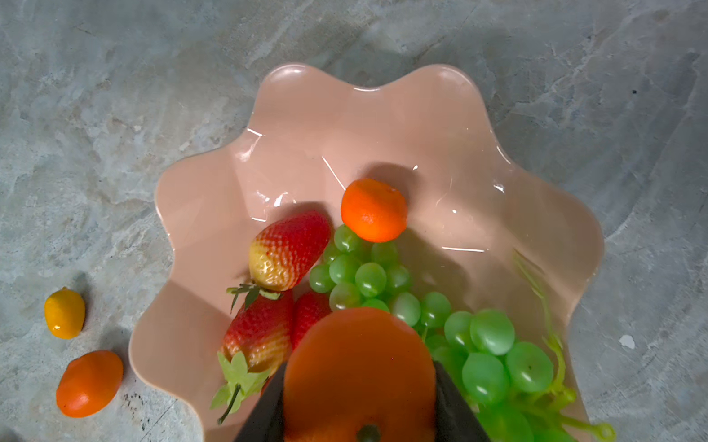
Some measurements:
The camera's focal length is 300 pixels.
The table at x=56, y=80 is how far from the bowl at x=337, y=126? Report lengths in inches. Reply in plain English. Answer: From the bowl at x=337, y=126 to the table at x=56, y=80 it is 11.9 inches.
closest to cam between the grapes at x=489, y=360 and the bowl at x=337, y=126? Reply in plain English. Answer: Looking at the grapes at x=489, y=360 and the bowl at x=337, y=126, what sits nearer the lens is the grapes.
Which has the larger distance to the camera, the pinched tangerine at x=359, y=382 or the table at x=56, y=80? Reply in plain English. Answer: Out of the pinched tangerine at x=359, y=382 and the table at x=56, y=80, the one further from the camera is the table.
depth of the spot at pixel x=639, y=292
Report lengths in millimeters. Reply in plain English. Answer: The depth of the spot at pixel x=639, y=292 is 194 millimeters.
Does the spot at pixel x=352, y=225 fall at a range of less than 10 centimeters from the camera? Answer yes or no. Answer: no
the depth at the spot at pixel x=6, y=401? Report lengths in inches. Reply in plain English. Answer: The distance from the camera to the spot at pixel x=6, y=401 is 10.9 inches.
